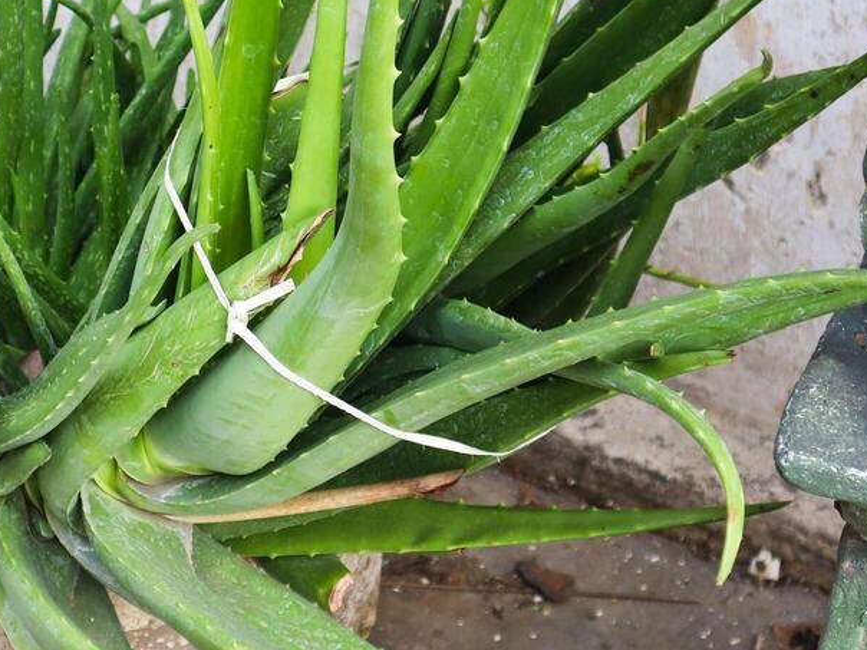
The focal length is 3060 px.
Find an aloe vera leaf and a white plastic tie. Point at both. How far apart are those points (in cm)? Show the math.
Aloe vera leaf: pixel (541, 358), depth ≈ 135.2 cm
White plastic tie: pixel (267, 356), depth ≈ 137.0 cm
Gap in the image plane ≈ 12.1 cm
Depth gap = 137.0 - 135.2 = 1.8 cm
Distance = √(gap in the image plane² + depth gap²) = √(12.1² + 1.8²) = 12.2 cm
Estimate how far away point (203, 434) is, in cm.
145.7
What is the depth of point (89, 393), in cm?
148.3
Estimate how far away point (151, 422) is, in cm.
149.7
